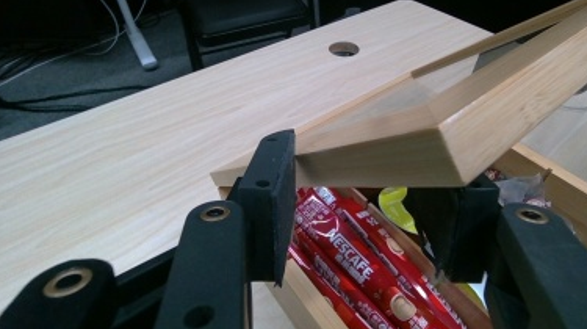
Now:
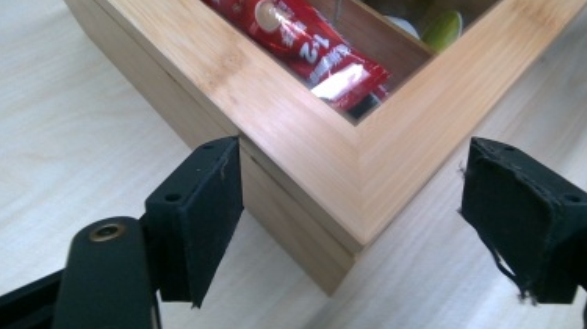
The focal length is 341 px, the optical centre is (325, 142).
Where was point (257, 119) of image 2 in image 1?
out of view
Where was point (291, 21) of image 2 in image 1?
[417, 316]
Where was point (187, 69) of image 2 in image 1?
out of view
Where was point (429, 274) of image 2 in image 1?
out of view
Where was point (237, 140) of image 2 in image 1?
out of view
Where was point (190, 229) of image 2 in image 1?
on the gripper
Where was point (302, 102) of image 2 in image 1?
out of view
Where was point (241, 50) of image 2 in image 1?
out of view
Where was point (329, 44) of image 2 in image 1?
out of view
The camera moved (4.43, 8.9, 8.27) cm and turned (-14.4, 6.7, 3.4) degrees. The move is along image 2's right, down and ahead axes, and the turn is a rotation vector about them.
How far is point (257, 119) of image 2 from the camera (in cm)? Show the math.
Match in image 1: out of view, so can't triangulate
Depth by eye ≈ 9.5 cm
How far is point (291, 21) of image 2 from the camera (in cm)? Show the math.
Match in image 1: (417, 316)
Lens distortion: small
With the camera's turn undone = (417, 316) rotated by (14.4, -6.7, -3.4) degrees = (376, 212)
Parallax in y = 212 - 21 = 191 px
Pixels from centre = 212 - 142 = 70 px
Depth = (focal length * move down - pixels from centre * move ahead) / parallax = (341 * 8.9 - 70 * 8.27) / 191 = (3034.9 - 578.9) / 191 = 2456 / 191 = 12.9 cm
